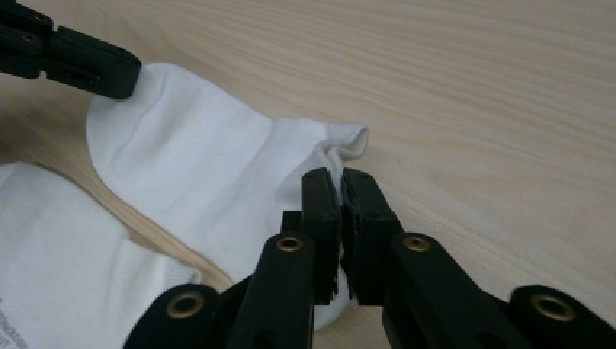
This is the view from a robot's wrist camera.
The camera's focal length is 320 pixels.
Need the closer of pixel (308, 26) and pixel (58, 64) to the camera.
pixel (58, 64)
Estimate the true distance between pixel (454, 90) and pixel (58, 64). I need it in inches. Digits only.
8.3
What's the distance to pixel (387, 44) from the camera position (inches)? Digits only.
7.9
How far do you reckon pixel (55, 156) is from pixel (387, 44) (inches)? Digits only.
8.5
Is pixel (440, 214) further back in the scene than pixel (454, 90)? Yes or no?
No.
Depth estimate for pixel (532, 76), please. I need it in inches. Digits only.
6.8
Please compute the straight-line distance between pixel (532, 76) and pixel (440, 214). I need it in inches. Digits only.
4.0
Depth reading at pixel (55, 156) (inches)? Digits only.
7.5
